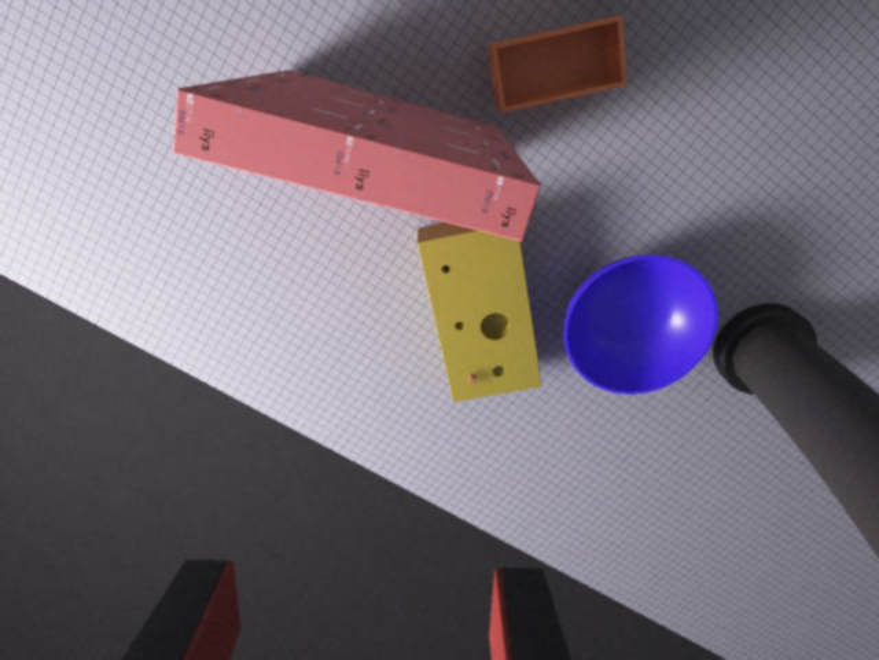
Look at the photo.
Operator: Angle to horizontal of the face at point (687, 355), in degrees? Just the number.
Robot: 70
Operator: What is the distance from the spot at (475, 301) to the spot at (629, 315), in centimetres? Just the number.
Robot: 15.7
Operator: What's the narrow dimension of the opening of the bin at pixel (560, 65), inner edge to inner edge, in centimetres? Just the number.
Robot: 4.1
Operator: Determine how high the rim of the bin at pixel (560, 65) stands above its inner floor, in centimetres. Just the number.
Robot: 3.7
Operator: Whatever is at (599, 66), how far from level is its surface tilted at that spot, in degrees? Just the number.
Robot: 0
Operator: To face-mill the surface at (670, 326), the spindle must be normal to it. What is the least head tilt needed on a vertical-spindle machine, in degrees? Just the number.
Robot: 44
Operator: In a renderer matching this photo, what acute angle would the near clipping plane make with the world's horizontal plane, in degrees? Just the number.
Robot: 25
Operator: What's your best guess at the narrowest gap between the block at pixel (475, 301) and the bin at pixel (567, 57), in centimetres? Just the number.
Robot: 8.5
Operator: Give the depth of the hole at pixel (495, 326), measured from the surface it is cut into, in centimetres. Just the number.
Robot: 1.3
